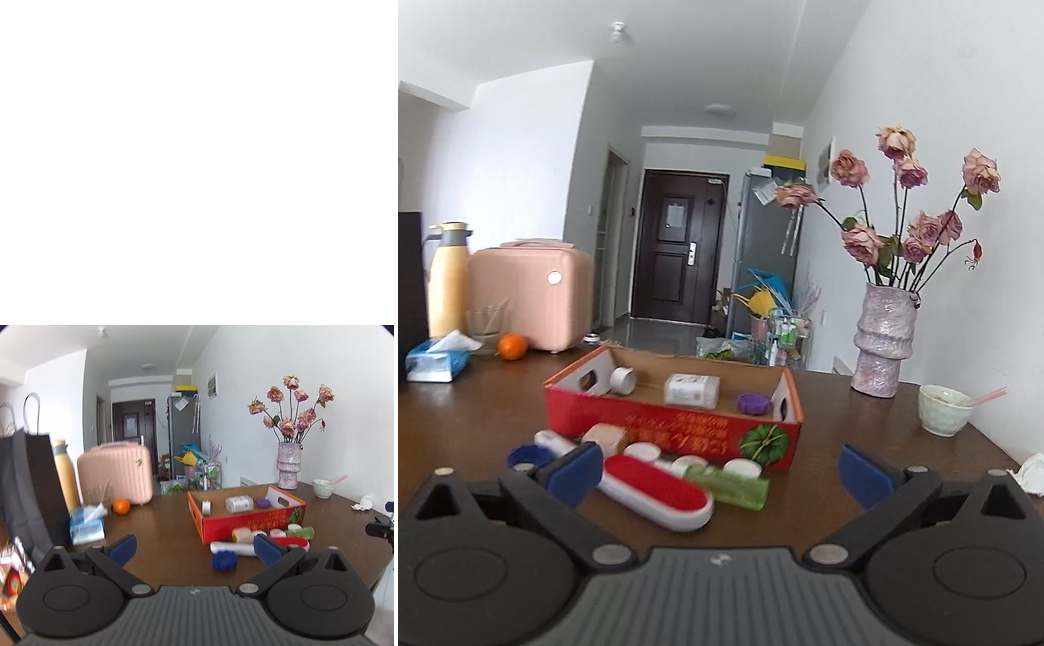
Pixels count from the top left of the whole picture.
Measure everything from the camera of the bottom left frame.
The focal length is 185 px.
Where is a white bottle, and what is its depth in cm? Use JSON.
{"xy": [239, 504], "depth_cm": 58.9}
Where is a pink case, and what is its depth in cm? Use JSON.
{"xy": [115, 473], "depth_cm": 64.4}
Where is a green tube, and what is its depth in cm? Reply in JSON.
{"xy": [304, 532], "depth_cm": 40.2}
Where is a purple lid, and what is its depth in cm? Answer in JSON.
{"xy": [263, 503], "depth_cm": 63.0}
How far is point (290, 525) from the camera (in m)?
0.467
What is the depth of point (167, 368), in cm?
342.1
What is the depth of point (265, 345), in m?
1.031
